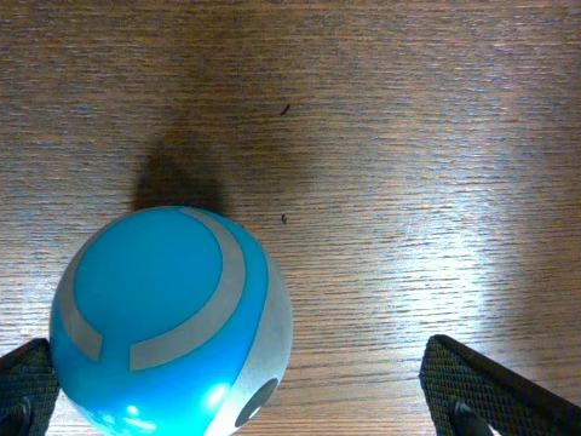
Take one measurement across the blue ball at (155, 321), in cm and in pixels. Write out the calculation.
Real size: about 5.4 cm
Edge pixels: (50, 321), (292, 321)
Size in pixels = 292 - 50 = 242 px
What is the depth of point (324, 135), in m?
0.12
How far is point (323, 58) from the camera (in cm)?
10.6
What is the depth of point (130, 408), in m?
0.07
